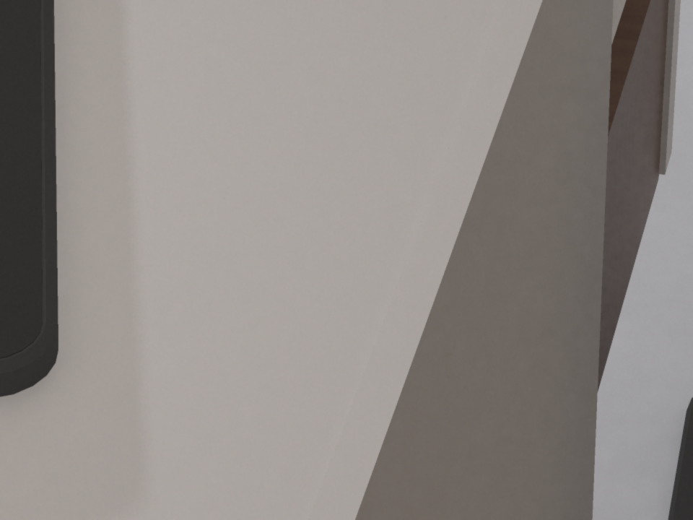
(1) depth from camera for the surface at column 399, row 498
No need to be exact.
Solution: Approx. 47cm.
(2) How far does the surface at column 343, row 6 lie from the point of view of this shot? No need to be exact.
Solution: Approx. 54cm.
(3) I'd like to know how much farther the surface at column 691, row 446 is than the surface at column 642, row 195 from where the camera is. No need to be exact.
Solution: Approx. 30cm.
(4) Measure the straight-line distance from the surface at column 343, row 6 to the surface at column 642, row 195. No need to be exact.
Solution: Approx. 34cm.
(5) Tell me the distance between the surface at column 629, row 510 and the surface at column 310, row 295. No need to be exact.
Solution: Approx. 69cm.
